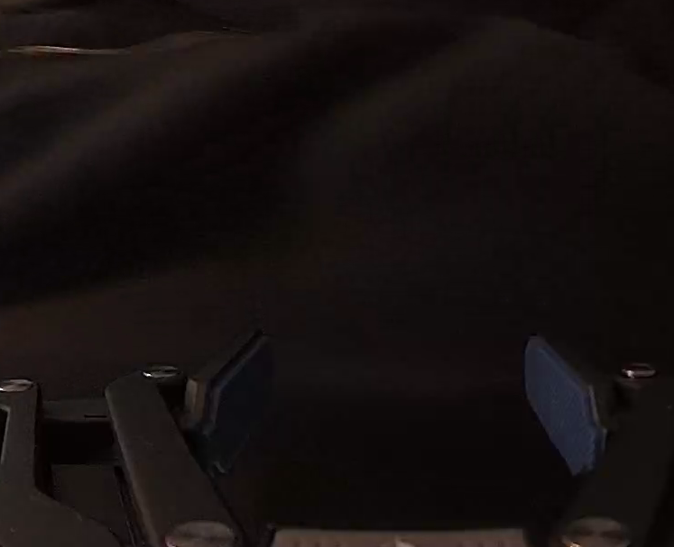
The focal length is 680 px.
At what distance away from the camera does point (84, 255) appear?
0.215 metres

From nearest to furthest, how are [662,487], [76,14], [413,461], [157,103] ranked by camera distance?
[662,487] → [413,461] → [157,103] → [76,14]

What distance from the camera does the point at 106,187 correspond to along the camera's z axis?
0.708 ft

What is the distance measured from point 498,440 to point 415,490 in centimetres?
2.7

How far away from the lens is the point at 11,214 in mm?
213

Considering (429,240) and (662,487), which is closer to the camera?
(662,487)

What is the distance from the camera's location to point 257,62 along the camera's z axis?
0.224 meters

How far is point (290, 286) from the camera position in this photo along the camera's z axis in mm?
207

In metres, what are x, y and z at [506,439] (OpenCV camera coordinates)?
(0.046, 0.047, 0.178)

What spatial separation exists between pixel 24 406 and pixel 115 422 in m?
0.015

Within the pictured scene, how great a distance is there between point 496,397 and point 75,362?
12.8cm

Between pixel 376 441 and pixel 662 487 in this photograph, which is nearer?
pixel 662 487

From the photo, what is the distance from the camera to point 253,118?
0.220 metres

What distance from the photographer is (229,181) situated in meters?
0.218

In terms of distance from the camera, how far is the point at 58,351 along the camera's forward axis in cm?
20.3

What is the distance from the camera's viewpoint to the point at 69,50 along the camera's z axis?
0.890 feet

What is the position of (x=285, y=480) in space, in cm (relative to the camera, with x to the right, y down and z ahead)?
(-1.5, 5.9, 18.3)

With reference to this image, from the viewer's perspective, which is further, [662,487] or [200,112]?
[200,112]

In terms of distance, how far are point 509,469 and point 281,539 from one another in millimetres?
123

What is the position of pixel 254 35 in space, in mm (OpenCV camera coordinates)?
(-32, -89, 242)

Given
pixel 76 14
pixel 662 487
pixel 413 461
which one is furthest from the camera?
pixel 76 14

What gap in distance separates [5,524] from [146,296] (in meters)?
0.150

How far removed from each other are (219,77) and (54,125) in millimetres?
70
